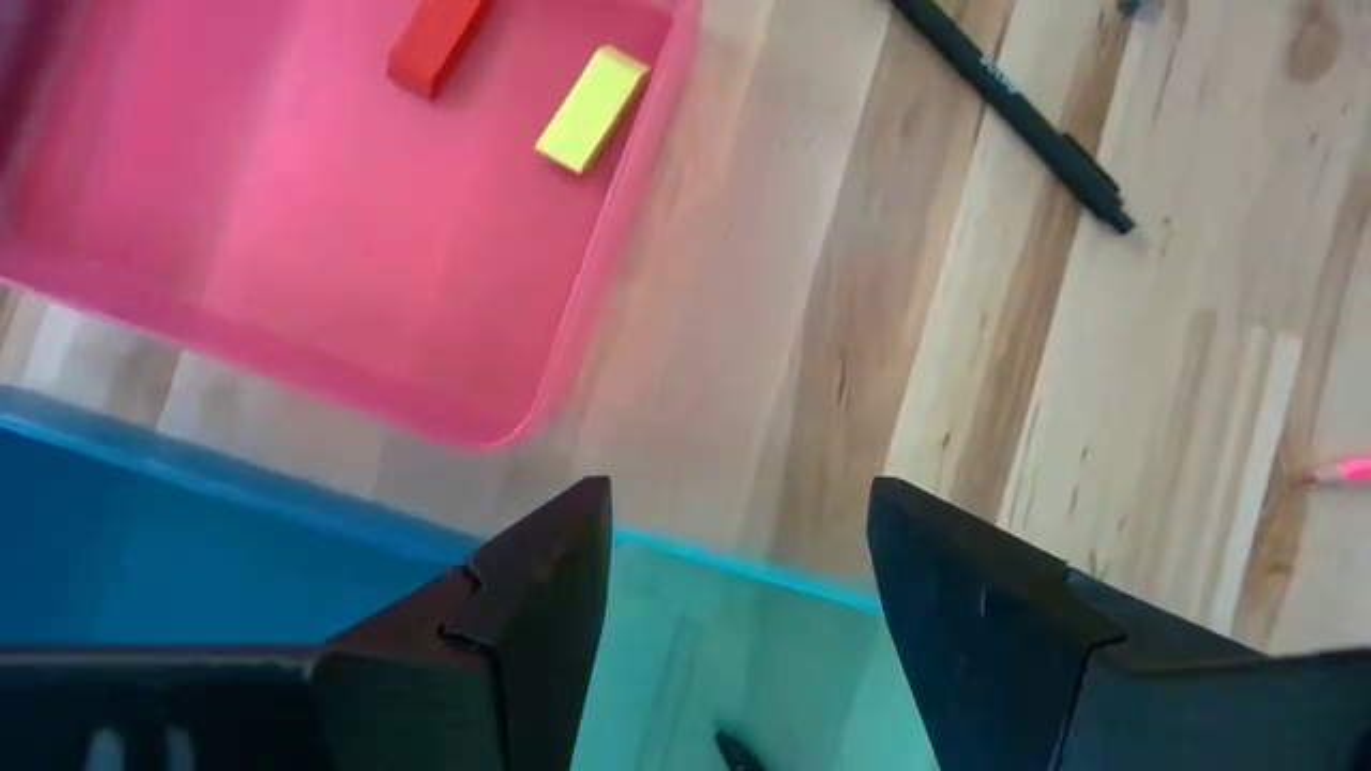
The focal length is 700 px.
Measure longest side of the yellow-green eraser at <603, 95>.
(a) 8.9 cm
(b) 16.4 cm
(c) 4.8 cm

(c)

Estimate the distance between the camera and the red eraser at <431, 52>.
(a) 7.3 cm
(b) 26.2 cm
(c) 13.8 cm

(b)

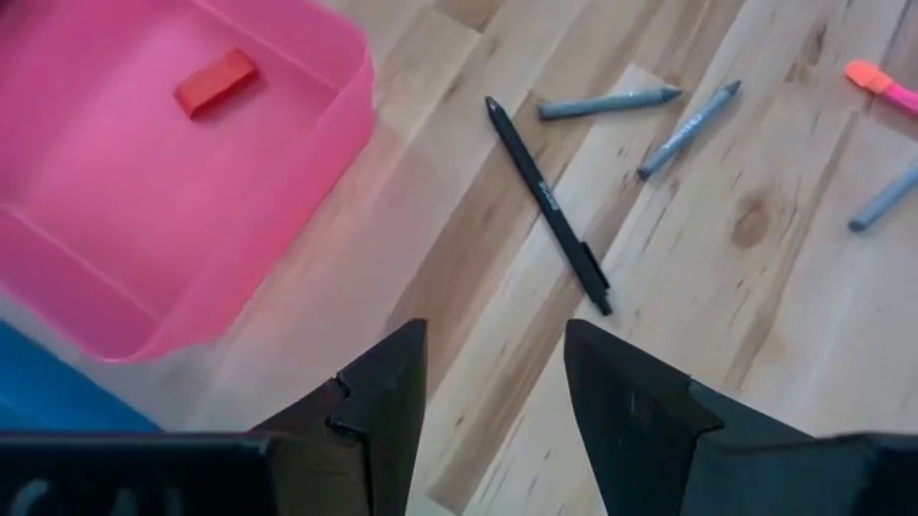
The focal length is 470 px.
Measure longest side of the thin red eraser.
(a) 17.2 cm
(b) 9.2 cm
(c) 4.9 cm

(c)

Estimate the distance between the camera and the black pen.
(a) 45.7 cm
(b) 79.8 cm
(c) 26.1 cm

(c)

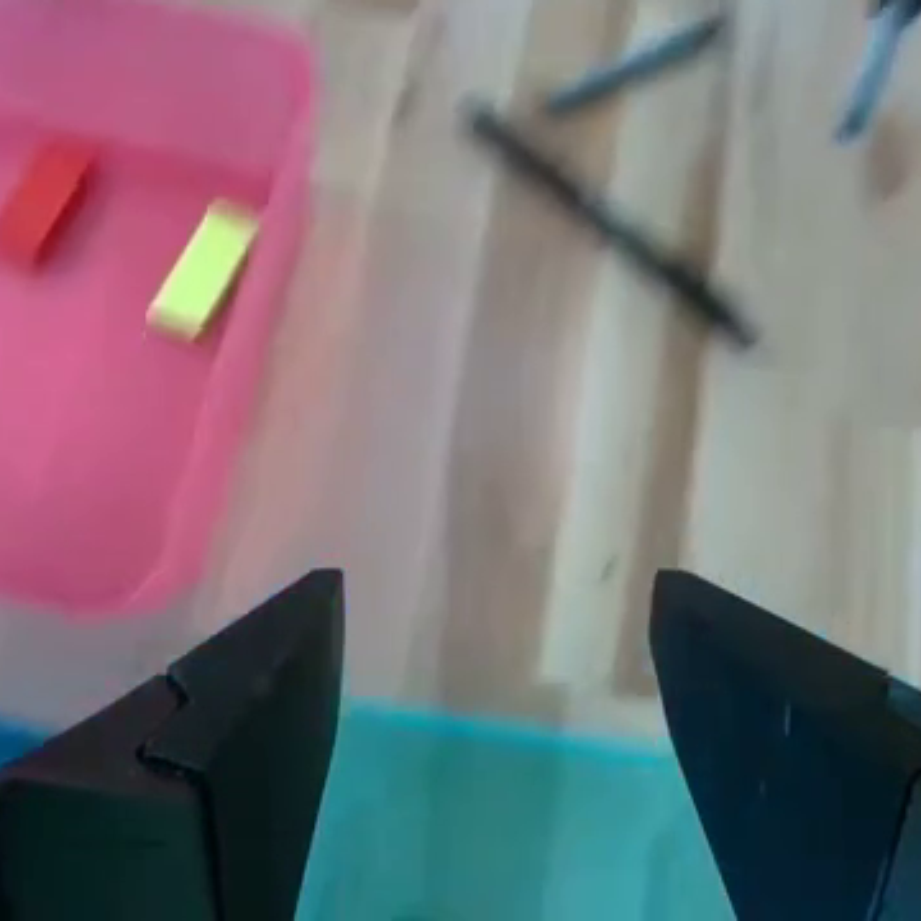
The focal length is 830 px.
Measure longest side of the red eraser at <37, 213>.
(a) 1.4 cm
(b) 2.7 cm
(c) 5.1 cm

(c)

Estimate the distance between the camera and the red eraser at <37, 213>.
(a) 88.5 cm
(b) 43.1 cm
(c) 61.8 cm
(d) 30.1 cm

(d)

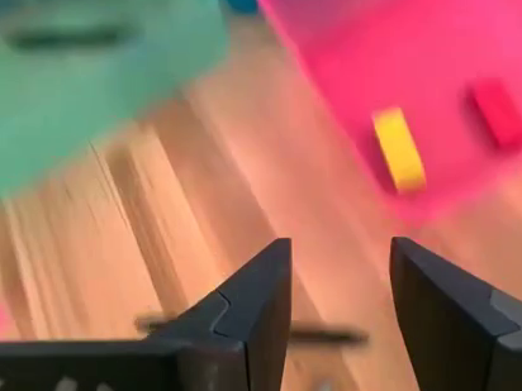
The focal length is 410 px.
Measure longest side of the yellow eraser block at <402, 156>.
(a) 5.5 cm
(b) 9.4 cm

(a)

Estimate the distance between the camera and the yellow eraser block at <402, 156>.
(a) 13.2 cm
(b) 26.2 cm
(c) 9.3 cm
(d) 18.6 cm

(b)

